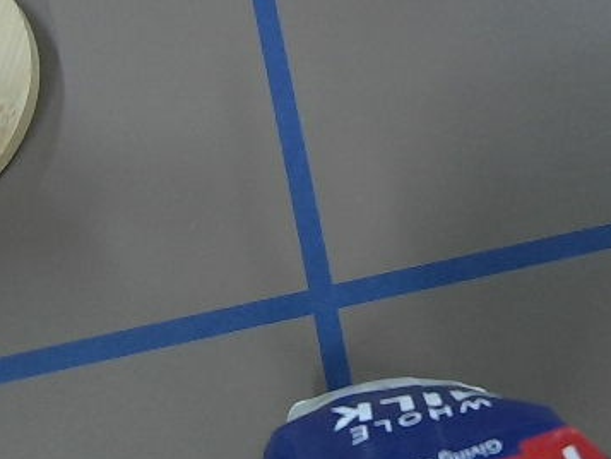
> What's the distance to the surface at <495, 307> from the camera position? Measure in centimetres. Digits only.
32.0
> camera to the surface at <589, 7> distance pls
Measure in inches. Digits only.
13.4
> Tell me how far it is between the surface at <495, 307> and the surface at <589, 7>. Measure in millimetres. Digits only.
142
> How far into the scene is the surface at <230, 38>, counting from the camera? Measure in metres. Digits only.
0.350
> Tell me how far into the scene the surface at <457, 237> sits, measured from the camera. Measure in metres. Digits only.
0.326
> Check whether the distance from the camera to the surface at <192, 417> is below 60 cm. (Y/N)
Y
